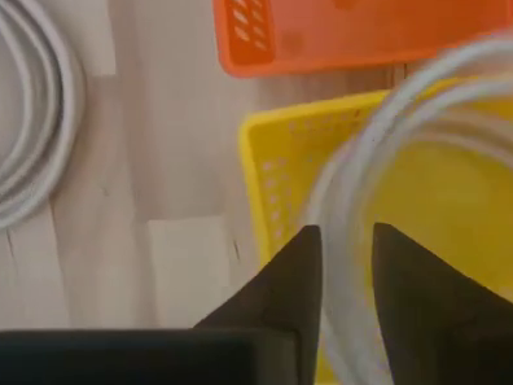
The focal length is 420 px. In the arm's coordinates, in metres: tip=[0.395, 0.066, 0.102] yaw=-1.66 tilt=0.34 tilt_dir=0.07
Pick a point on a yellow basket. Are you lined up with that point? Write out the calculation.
Yellow basket: pixel (286, 180)
Spot straight below the gripper: (348, 237)
Offset right in the picture ≈ -0.026 m
Offset up in the picture ≈ 0.012 m
Picture right, in the arm's axes = (cos(yaw), sin(yaw)) = (cos(-1.66), sin(-1.66)) = (-0.089, -0.996)
Picture up, in the arm's axes = (-sin(yaw), cos(yaw)) = (0.996, -0.089)
Move = offset right × picture right + offset up × picture up = -0.026 × (-0.089, -0.996) + 0.012 × (0.996, -0.089) = (0.014, 0.025) m
Goal = tip + move = (0.395, 0.066) + (0.014, 0.025) = (0.409, 0.091) m
Distance to move = √(0.014² + 0.025²) = 0.029 m
Lined up (within 0.02 m)? 0.029 ≥ 0.02, so no
